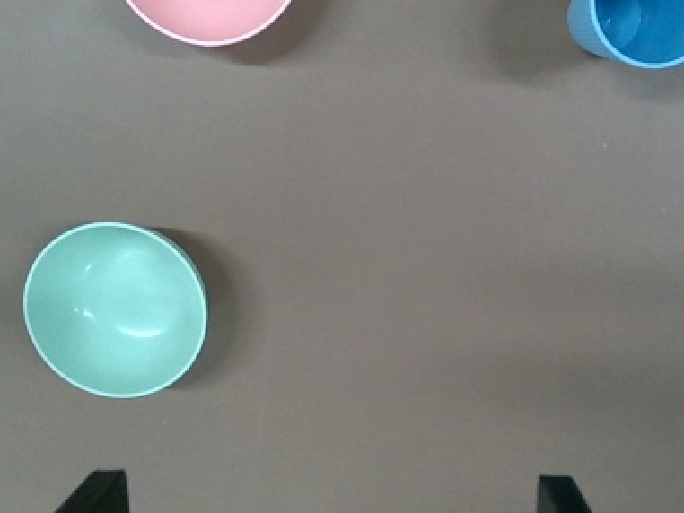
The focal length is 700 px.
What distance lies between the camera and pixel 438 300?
0.558 metres

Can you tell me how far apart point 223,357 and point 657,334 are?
1.168ft

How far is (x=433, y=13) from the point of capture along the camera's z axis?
51.0 cm

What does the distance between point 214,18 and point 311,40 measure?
0.072m

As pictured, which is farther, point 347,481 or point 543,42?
point 347,481

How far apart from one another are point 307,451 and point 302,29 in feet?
1.127

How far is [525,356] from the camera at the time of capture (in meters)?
0.563

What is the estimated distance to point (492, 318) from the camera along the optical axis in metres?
0.558

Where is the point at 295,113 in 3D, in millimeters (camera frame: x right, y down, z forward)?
(-35, -110, 534)

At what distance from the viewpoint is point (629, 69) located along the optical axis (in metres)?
0.508

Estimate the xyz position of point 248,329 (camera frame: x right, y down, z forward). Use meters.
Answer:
(-0.075, 0.059, 0.575)

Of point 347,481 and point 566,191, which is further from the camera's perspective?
point 347,481

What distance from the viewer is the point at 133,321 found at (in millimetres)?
574

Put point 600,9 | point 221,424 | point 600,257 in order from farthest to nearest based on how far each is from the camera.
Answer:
point 221,424
point 600,257
point 600,9

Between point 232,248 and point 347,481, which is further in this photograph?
point 347,481

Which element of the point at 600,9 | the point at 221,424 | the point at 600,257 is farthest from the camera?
the point at 221,424

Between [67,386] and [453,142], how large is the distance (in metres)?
0.378

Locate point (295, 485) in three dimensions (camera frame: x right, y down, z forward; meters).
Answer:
(-0.039, 0.196, 0.603)

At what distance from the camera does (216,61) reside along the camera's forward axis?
20.85 inches

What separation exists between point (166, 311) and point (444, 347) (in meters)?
0.227

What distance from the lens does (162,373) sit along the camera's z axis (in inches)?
21.33

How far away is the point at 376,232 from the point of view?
550 millimetres

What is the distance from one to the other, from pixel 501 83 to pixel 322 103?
0.137 metres
